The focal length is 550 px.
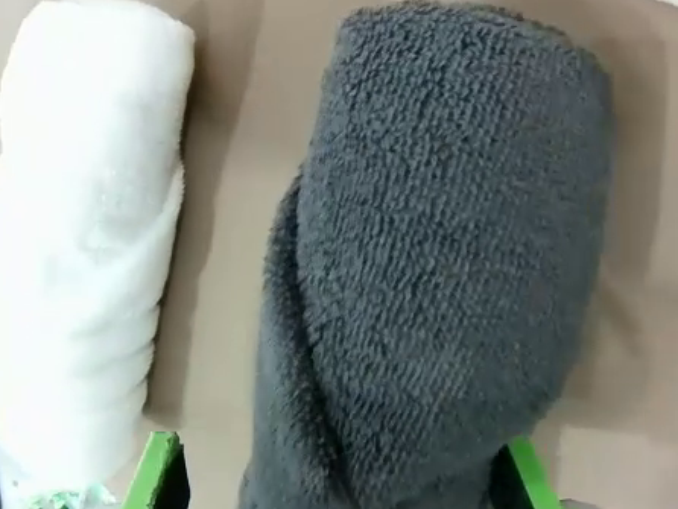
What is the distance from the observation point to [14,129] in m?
0.18

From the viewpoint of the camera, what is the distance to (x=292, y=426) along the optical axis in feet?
0.38

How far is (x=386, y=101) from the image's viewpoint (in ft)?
0.35

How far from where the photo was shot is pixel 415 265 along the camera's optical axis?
11.1 centimetres

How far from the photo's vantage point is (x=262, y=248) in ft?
0.73

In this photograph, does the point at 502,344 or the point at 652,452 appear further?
the point at 652,452

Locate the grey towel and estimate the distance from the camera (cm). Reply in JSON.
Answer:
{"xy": [444, 227], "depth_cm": 10.9}

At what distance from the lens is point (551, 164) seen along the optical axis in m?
0.11

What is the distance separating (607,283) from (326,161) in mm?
95

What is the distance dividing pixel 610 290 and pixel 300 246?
9.6 cm

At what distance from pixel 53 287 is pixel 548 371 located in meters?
0.18

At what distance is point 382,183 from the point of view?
111 mm

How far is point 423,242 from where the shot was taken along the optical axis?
0.11 metres

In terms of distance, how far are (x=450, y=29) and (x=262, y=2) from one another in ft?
0.46

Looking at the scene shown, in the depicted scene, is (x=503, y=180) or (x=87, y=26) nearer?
(x=503, y=180)

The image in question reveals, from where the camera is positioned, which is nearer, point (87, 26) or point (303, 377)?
point (303, 377)

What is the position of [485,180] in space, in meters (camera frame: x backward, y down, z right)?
(-0.107, -0.015, 0.029)

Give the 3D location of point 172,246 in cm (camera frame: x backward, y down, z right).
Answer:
(-25.0, -0.4, -7.8)
